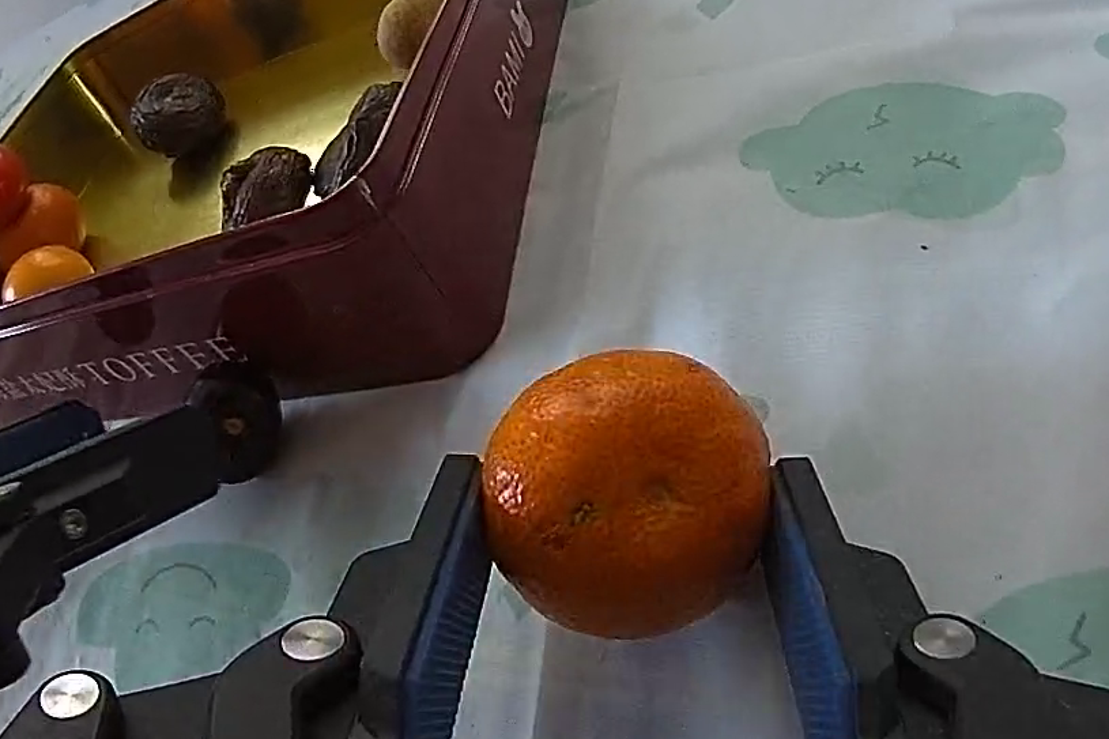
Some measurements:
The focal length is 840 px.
1. Keeping the dark fruit located at (173, 112) visible while masking the orange located at (627, 468), from which side of the image should a card slide in: right or left?
A. right
B. left
A
2. Would the dark fruit located at (173, 112) be right of centre in a horizontally flipped copy of this image?
A. yes
B. no
A
3. Someone faces the lens and wants the orange located at (627, 468). Starting from the small brown fruit located at (400, 26), which way should they reach, their right or left?
A. left
B. right
A
